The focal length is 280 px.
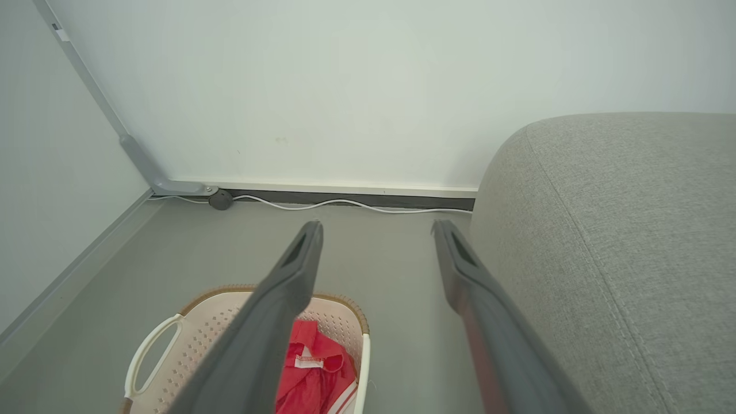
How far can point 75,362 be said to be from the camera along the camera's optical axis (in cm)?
46.2

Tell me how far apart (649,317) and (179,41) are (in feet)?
2.385

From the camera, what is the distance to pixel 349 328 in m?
0.395

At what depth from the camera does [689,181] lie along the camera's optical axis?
8.68 inches

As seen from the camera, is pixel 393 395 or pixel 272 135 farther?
pixel 272 135

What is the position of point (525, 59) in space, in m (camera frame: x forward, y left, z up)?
(0.455, -0.254, 0.235)

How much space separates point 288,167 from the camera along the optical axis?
0.676 meters

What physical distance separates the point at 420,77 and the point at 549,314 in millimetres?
421

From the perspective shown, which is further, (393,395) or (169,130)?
(169,130)

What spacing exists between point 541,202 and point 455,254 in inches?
9.12

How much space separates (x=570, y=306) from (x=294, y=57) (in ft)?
1.751

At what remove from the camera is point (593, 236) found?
0.218 metres

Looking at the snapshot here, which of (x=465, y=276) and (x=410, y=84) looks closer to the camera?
(x=465, y=276)

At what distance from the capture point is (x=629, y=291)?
180mm

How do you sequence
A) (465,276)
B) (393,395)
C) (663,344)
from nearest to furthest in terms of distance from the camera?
(465,276), (663,344), (393,395)

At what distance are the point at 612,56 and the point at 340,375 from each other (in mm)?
625

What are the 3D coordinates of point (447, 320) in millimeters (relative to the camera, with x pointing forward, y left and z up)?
(473, -131, -194)

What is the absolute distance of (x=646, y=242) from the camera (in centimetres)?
19.5

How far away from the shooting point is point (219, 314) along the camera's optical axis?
0.414m

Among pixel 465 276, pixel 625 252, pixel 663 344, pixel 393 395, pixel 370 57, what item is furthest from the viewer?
pixel 370 57

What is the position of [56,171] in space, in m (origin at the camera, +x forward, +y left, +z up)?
(0.518, 0.603, 0.063)

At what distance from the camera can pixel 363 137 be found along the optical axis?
59.4 centimetres

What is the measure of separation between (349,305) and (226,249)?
399mm
